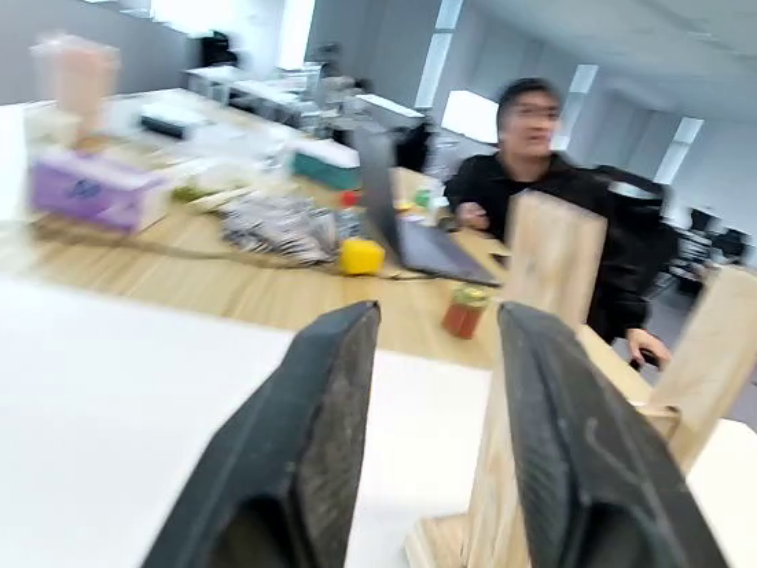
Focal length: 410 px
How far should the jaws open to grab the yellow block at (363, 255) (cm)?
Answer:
6.9
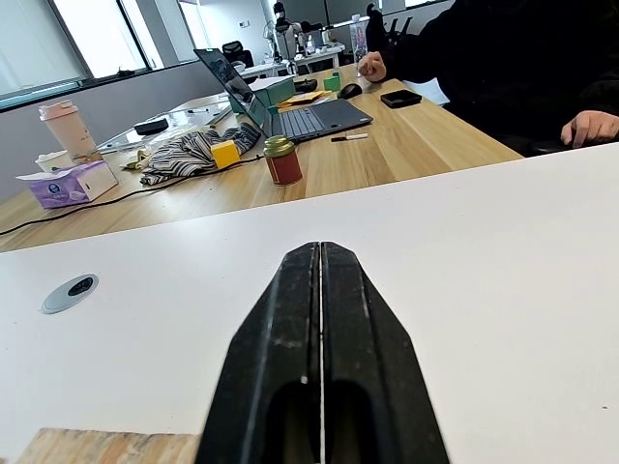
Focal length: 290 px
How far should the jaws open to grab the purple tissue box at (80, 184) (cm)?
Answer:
7.3
